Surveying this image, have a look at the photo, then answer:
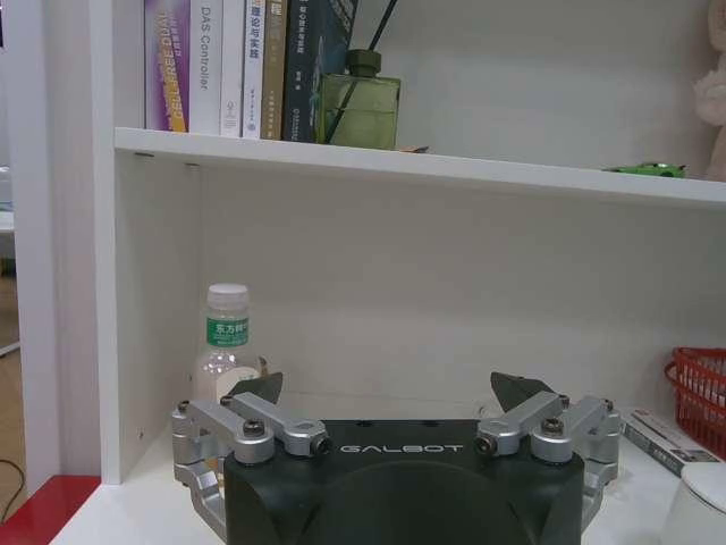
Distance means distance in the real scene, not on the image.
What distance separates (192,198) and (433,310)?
0.38m

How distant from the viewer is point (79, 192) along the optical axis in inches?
24.98

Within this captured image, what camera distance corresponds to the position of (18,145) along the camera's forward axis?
2.011 feet

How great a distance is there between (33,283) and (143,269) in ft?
1.02

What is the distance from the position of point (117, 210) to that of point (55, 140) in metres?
0.33

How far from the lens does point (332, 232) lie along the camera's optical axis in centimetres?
65.2

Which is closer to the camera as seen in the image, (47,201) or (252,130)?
(252,130)

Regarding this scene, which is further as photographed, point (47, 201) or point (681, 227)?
point (681, 227)

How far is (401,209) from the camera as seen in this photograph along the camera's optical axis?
65.0 cm

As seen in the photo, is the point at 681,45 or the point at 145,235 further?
the point at 681,45

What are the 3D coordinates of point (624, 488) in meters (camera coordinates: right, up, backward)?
(0.301, -0.243, -0.513)

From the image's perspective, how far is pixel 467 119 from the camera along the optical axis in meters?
0.63

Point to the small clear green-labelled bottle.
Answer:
(224,346)

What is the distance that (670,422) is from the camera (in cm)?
69.4

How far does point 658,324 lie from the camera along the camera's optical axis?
0.70 m

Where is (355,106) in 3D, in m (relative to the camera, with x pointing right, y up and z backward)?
(-0.010, 0.192, -0.498)

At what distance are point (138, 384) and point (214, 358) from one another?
10.6 cm

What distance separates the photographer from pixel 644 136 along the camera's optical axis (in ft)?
2.12
